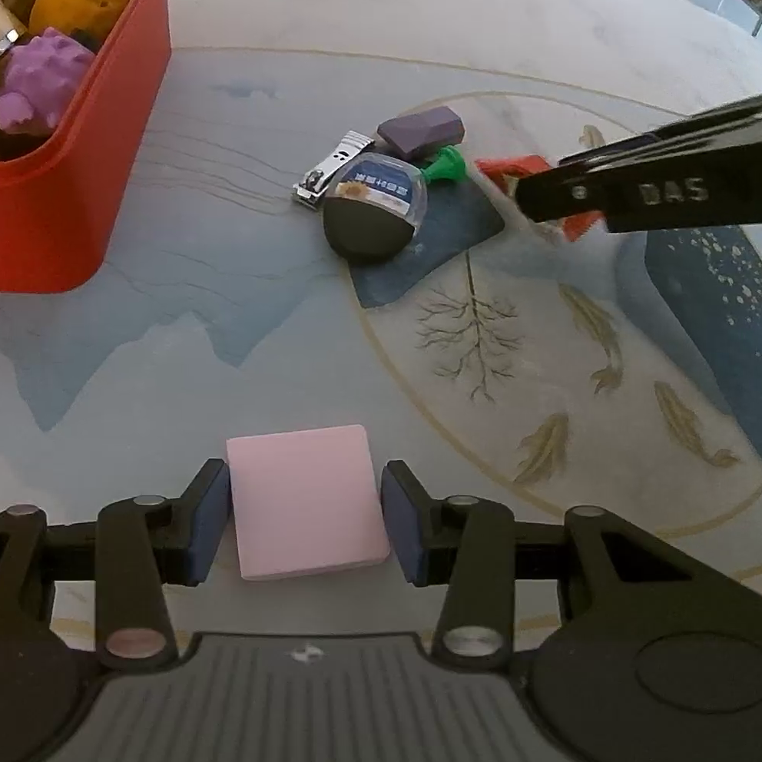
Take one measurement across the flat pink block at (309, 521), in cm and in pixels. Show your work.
Actual size: about 4.0 cm
Opposite edges: (297, 430), (316, 574)
Size in pixels = sqrt((316 - 297)^2 + (574 - 430)^2) = 145 px
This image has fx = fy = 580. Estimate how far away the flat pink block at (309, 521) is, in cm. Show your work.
Distance from the camera = focal length * actual size / size in pixels = 580 * 4.0 / 145 = 16.0 cm
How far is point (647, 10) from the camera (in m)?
0.422
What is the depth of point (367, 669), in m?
0.056
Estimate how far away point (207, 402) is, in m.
0.187
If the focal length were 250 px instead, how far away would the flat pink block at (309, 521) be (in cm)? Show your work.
Distance from the camera = focal length * actual size / size in pixels = 250 * 4.0 / 145 = 6.9 cm
